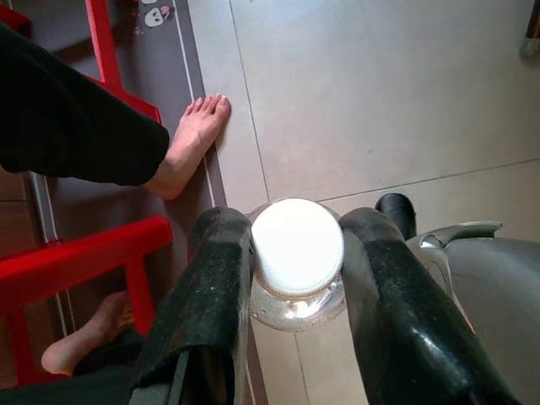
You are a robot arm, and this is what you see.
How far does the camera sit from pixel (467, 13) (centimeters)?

58.8 centimeters

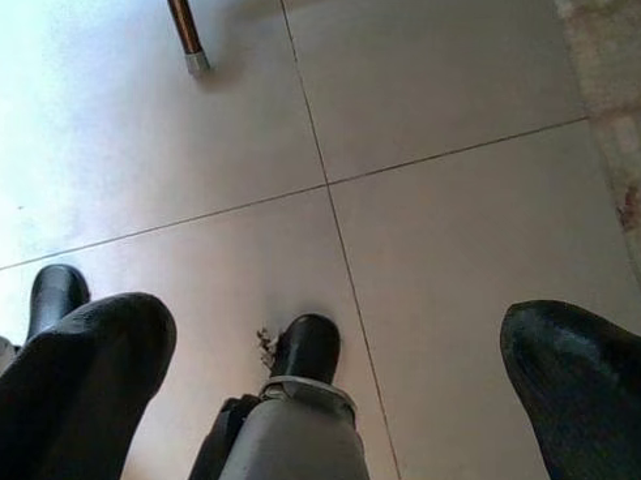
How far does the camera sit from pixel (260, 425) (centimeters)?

22.9 centimeters

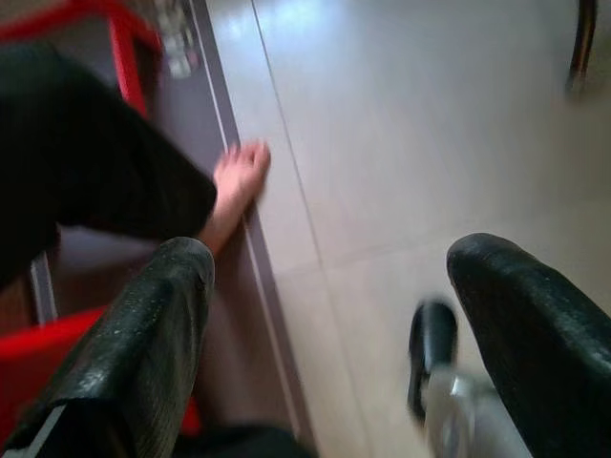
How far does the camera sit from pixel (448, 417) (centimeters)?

35.2 centimeters

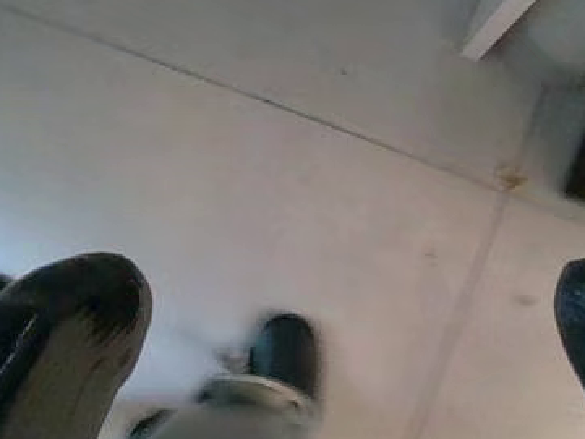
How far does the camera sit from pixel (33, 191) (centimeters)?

66.8 centimeters

